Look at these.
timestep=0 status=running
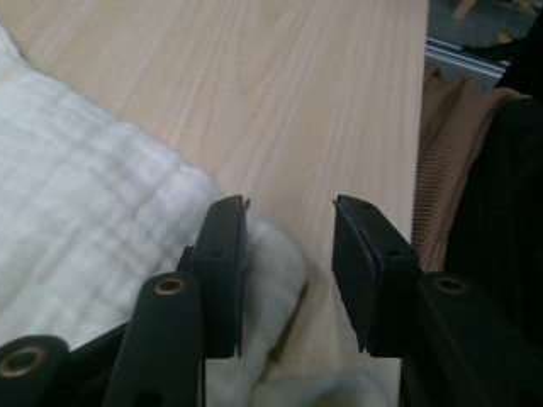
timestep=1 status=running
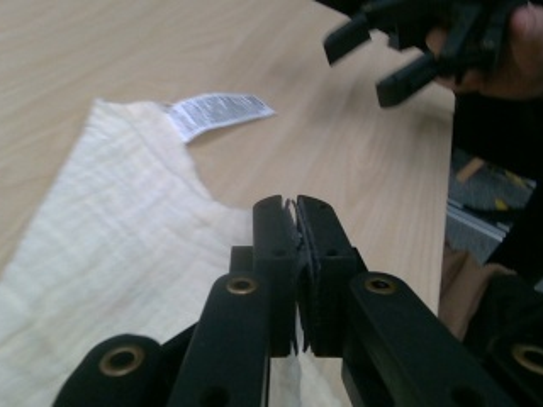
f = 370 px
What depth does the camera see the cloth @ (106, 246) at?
I'd estimate 18.8 centimetres.
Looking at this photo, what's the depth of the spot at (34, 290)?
It's about 16.4 centimetres away.
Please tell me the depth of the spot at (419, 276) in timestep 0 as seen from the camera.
Looks like 7.2 centimetres.
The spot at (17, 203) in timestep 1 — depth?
It's about 18.8 centimetres away.
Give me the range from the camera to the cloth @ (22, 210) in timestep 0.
Around 10.4 centimetres.
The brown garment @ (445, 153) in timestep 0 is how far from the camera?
22.6 centimetres from the camera.
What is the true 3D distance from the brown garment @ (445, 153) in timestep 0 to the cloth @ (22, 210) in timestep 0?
Estimated: 21.8 centimetres.
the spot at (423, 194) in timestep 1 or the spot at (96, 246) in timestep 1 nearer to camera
That would be the spot at (96, 246) in timestep 1.
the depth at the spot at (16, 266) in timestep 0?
It's roughly 9.8 centimetres from the lens.
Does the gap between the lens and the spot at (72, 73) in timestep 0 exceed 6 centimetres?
yes
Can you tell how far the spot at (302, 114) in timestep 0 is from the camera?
The camera is 14.1 centimetres from the spot at (302, 114) in timestep 0.
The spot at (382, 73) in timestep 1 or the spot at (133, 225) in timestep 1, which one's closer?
It's the spot at (133, 225) in timestep 1.
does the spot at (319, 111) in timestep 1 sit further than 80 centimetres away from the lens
no
